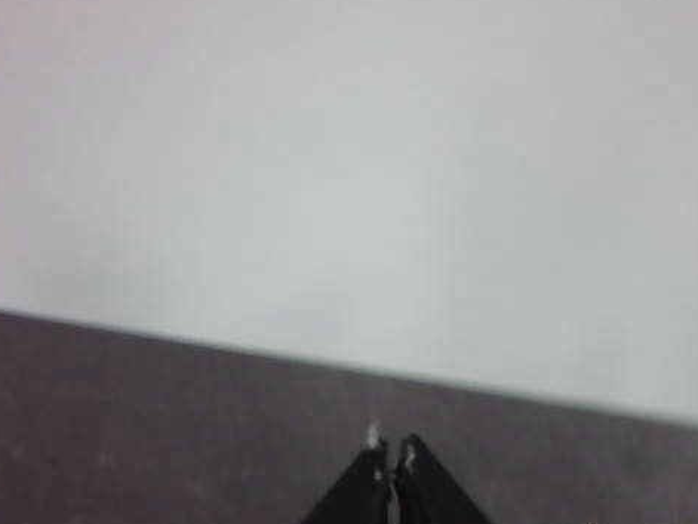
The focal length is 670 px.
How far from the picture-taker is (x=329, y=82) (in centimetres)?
66.4

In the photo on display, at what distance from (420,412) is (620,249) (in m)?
0.336

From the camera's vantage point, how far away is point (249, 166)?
2.245 feet

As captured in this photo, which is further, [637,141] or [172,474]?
[637,141]

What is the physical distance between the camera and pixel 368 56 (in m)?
0.661

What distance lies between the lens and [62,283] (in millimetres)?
700

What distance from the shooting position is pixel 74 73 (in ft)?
2.005

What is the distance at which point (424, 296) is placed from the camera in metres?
0.817

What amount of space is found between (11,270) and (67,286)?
0.052m

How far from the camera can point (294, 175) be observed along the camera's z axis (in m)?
0.700

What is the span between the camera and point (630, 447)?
911 mm

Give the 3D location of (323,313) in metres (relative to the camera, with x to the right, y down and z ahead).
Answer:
(-0.030, 0.060, 0.793)

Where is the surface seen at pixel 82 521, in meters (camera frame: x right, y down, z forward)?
(-0.198, 0.194, 0.509)

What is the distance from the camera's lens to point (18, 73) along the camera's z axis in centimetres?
60.1

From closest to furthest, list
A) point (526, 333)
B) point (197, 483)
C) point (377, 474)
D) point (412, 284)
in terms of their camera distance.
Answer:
point (377, 474) < point (197, 483) < point (412, 284) < point (526, 333)

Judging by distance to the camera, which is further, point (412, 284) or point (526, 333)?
point (526, 333)

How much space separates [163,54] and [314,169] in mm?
175

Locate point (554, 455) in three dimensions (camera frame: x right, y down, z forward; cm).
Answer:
(25.8, 24.3, 82.0)

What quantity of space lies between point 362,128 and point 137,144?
21.6cm

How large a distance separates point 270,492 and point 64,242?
31.4 cm

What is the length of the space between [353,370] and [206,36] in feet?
1.363

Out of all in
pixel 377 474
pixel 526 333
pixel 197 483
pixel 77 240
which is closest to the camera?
pixel 377 474

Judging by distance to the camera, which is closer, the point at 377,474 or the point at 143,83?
the point at 377,474
